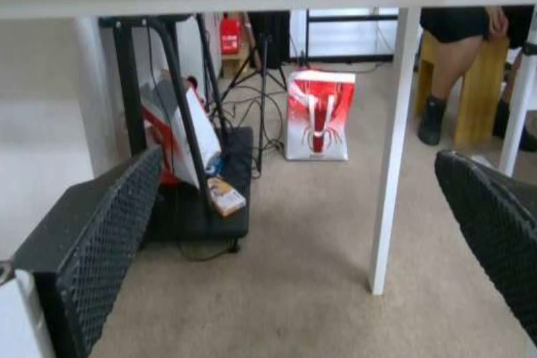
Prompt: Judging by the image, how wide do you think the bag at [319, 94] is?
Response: 0.27 meters

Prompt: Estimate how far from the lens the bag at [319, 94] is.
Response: 1.51 meters

